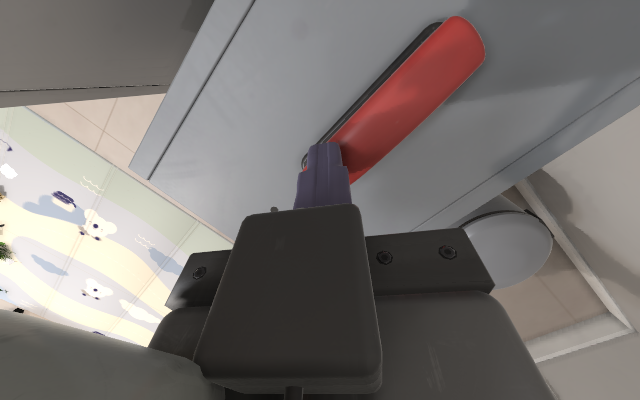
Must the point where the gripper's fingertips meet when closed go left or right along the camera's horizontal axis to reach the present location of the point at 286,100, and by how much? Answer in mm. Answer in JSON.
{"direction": "left", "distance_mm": 32}

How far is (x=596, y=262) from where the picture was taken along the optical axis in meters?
0.789

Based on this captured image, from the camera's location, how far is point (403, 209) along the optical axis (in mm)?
229

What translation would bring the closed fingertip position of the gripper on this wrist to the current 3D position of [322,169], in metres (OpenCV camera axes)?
(-0.003, 0.010, -0.031)

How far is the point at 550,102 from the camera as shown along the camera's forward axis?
17.5cm

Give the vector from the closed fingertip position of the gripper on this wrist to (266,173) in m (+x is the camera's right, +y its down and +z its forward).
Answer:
(-0.057, 0.001, 0.064)

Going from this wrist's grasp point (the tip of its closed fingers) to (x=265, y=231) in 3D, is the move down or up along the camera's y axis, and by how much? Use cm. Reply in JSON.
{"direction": "down", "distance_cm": 3.5}

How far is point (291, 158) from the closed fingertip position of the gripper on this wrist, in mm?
65

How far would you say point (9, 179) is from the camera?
0.989 m

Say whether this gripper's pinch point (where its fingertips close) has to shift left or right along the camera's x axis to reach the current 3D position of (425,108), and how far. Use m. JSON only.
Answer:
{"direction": "right", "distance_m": 0.061}

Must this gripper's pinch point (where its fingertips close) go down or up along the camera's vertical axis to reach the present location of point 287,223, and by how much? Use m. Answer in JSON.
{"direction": "down", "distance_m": 0.033}

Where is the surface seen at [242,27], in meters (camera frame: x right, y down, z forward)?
(-0.057, -0.127, 0.166)

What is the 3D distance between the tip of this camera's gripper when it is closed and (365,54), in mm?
88

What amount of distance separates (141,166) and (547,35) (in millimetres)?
353

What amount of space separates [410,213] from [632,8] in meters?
0.196

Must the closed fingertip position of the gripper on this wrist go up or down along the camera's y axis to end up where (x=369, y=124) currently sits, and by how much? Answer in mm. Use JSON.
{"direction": "up", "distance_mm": 21}

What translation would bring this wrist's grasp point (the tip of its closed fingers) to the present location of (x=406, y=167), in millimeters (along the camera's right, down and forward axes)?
(75, -3, 52)

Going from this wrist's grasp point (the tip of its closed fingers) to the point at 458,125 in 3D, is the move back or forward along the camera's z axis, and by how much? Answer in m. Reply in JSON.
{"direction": "forward", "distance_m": 0.032}

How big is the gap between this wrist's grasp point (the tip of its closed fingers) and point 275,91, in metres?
0.080
